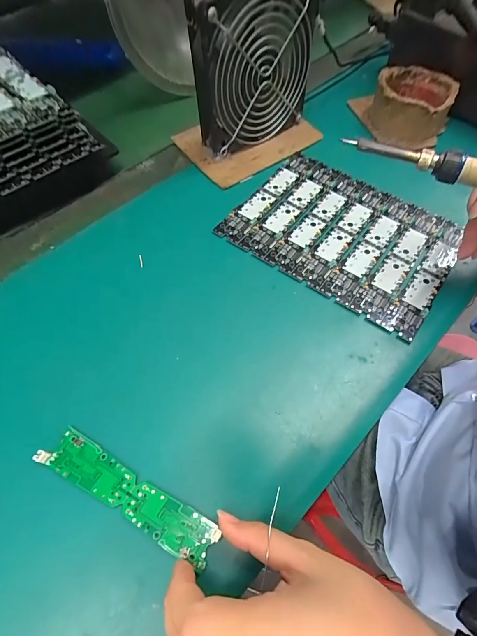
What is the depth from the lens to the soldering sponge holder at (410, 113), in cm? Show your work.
Edge pixels: (347, 102), (454, 102)
True span parallel to the image plane ≈ 12.3 cm
Apparent span = 454 - 347 = 107 px
Focal length ≈ 330 px
Distance from the camera = focal length * true span / apparent span = 330 * 12.3 / 107 = 37.9 cm
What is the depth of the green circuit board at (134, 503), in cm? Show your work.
Edge pixels: (37, 450), (205, 563)
True span parallel to the image plane ≈ 12.8 cm
Apparent span = sqrt((205 - 37)^2 + (563 - 450)^2) = 202 px
Distance from the camera = focal length * true span / apparent span = 330 * 12.8 / 202 = 20.9 cm
